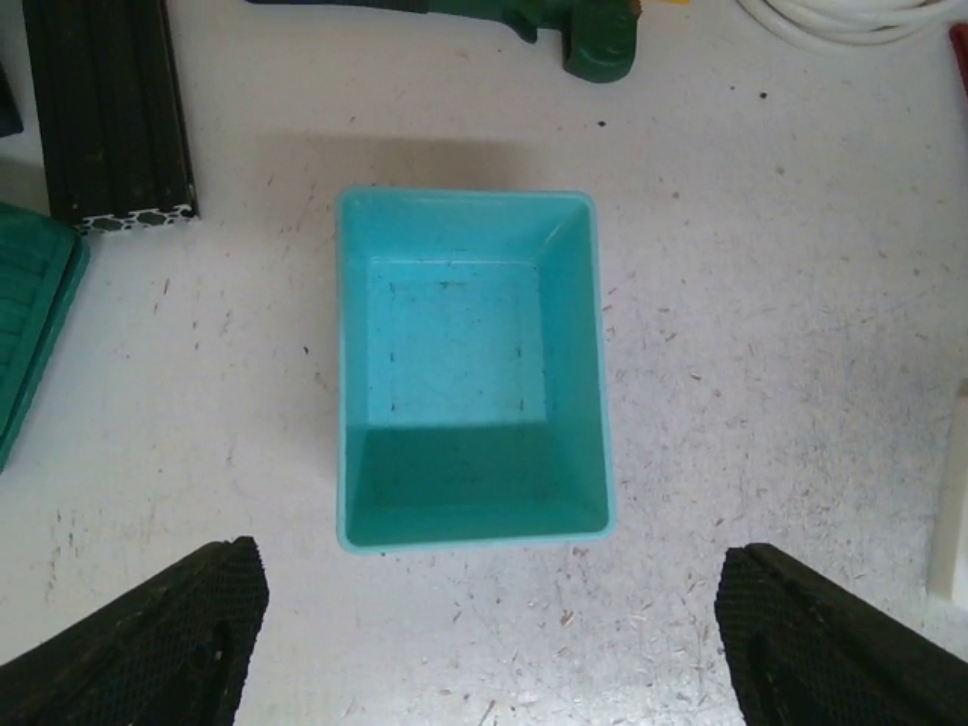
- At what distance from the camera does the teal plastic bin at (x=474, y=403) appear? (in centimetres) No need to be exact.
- 30 cm
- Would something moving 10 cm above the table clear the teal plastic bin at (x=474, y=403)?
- yes
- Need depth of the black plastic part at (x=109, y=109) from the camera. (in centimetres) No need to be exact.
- 28 cm
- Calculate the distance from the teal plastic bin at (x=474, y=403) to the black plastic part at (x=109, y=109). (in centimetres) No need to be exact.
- 22 cm
